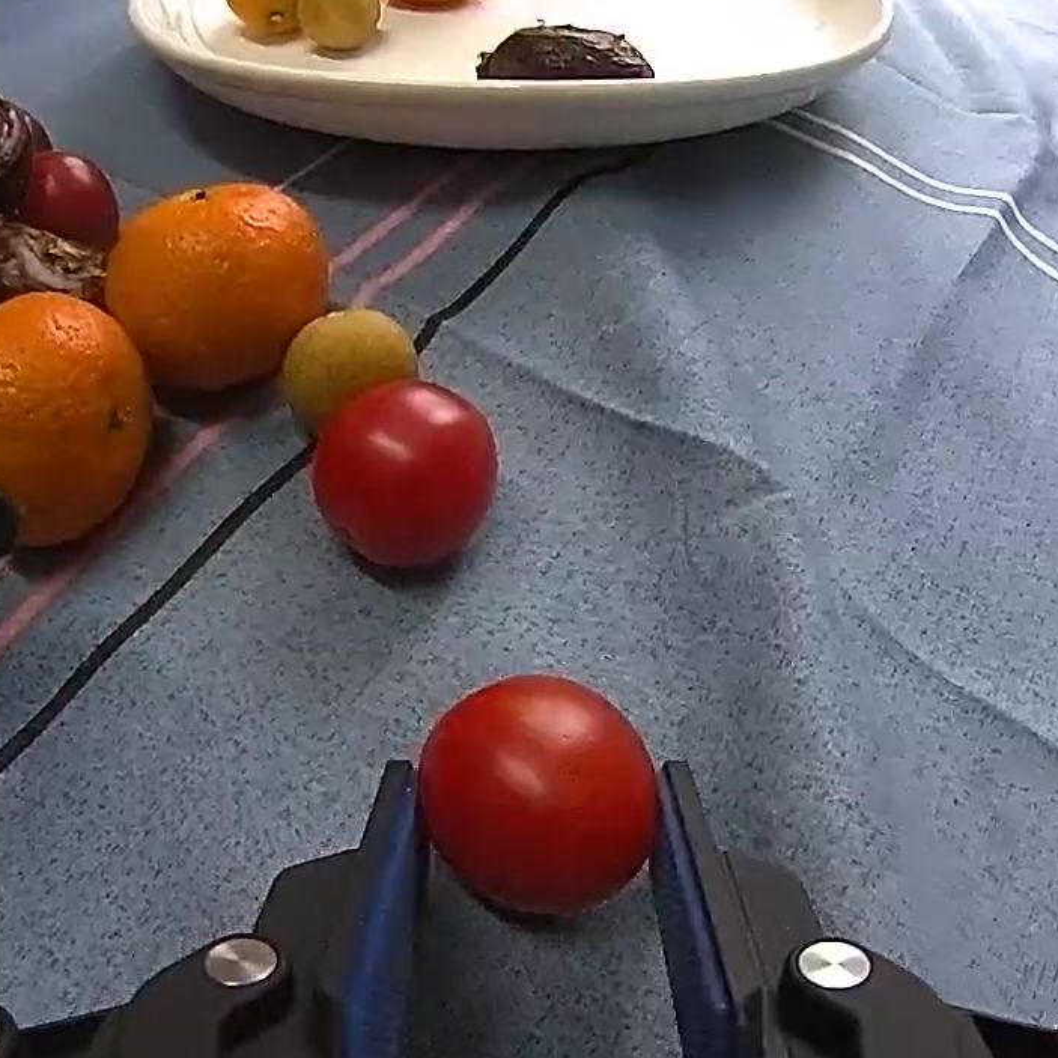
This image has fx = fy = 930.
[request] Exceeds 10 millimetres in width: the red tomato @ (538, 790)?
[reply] Yes
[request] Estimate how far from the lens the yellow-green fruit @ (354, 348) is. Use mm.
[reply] 158 millimetres
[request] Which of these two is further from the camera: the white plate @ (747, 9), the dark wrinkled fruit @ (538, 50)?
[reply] The white plate
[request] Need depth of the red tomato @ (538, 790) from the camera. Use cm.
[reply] 11 centimetres
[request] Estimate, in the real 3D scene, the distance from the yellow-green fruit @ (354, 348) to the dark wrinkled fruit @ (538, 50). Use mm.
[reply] 111 millimetres
